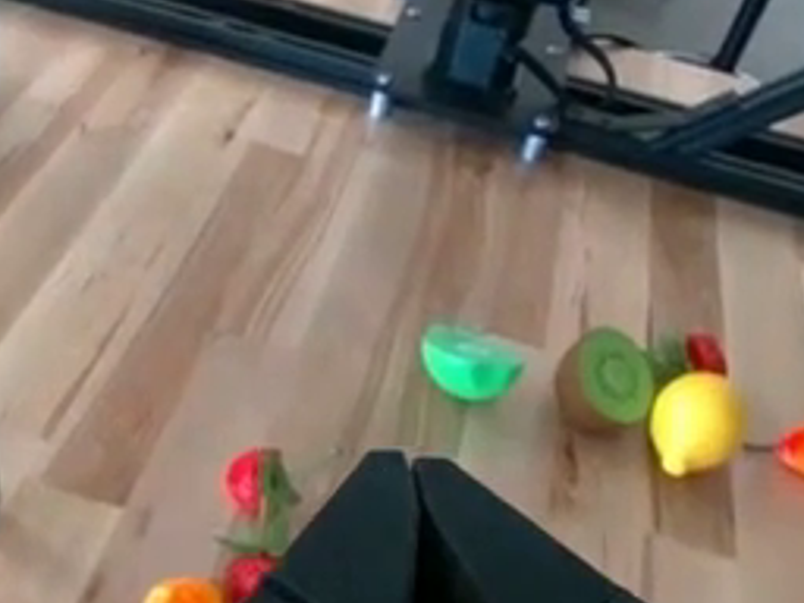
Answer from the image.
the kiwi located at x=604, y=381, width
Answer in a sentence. That'd be about 0.045 m.
